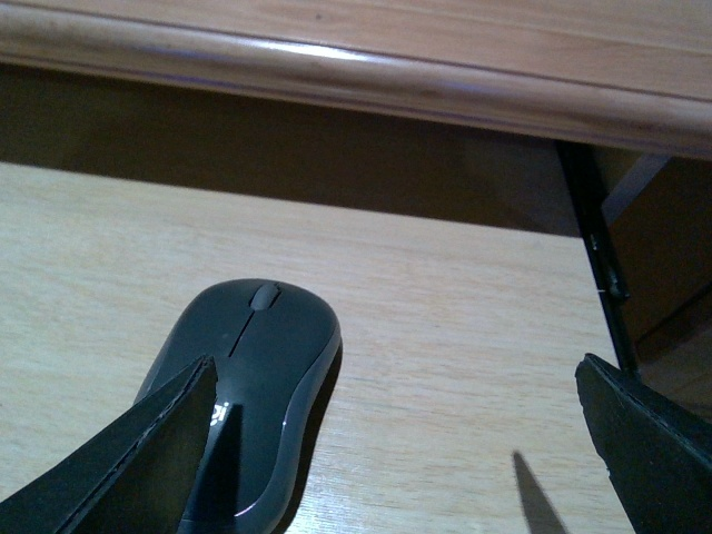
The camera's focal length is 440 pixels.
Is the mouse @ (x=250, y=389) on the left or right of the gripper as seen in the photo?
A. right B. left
B
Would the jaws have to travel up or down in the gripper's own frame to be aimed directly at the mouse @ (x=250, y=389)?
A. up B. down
B
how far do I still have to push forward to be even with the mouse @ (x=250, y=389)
0.019 m
